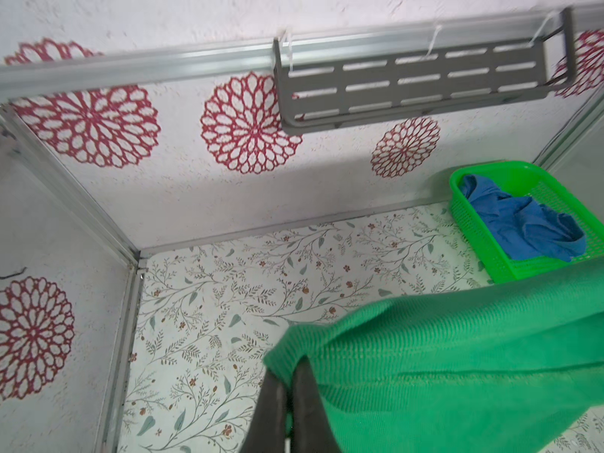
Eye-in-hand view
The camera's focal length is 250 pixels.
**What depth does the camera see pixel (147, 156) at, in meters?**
0.486m

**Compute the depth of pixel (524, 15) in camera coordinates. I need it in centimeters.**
43.0cm

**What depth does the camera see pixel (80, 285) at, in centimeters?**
50.1cm

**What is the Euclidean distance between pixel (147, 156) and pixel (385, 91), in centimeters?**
45.2cm

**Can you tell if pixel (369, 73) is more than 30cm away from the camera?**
Yes

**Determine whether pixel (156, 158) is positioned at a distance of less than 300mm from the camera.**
No

